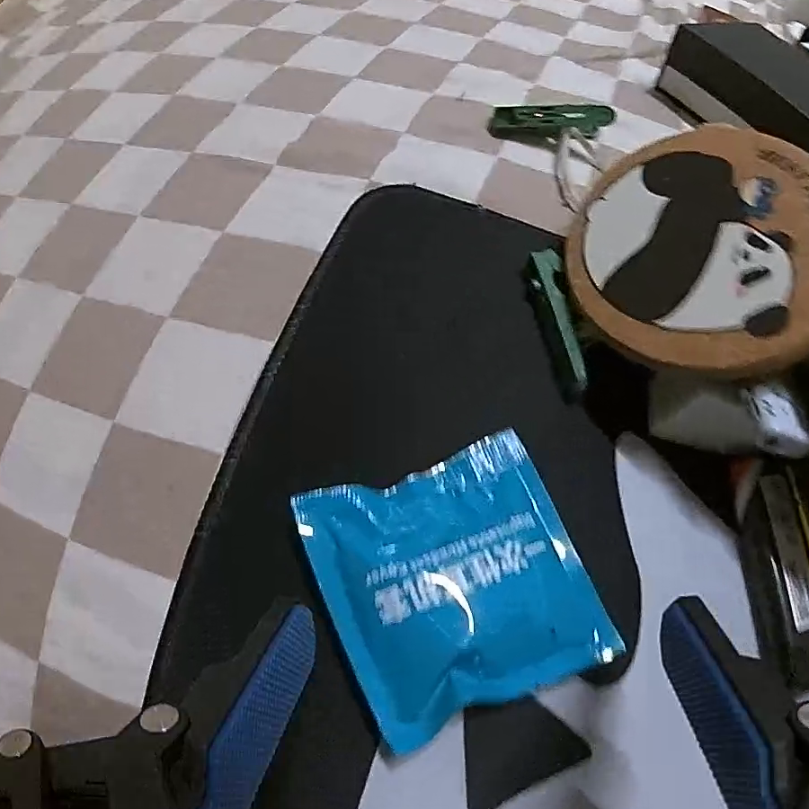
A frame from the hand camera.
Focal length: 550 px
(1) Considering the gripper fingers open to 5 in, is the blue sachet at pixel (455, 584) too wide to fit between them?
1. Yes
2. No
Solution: 2.
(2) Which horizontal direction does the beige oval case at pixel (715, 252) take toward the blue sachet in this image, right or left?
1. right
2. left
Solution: 2.
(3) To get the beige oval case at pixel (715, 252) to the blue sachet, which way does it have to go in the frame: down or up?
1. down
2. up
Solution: 1.
